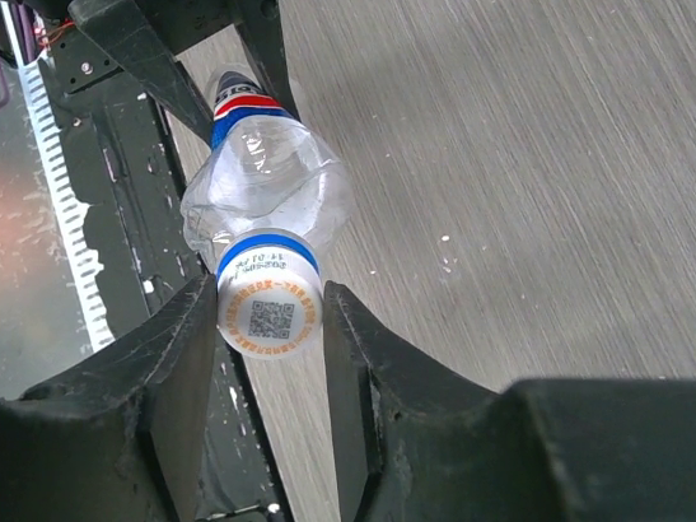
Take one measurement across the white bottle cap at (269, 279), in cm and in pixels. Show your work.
True size: about 3.5 cm
Edges: (269, 233), (269, 359)
Size in the image = 359 - 233 = 126 px
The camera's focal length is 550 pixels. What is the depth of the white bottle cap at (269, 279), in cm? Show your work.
Distance from the camera = focal length * true size / size in the image = 550 * 3.5 / 126 = 15.3 cm
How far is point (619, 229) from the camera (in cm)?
39.3
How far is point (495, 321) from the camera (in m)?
0.411
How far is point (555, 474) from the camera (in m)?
0.031
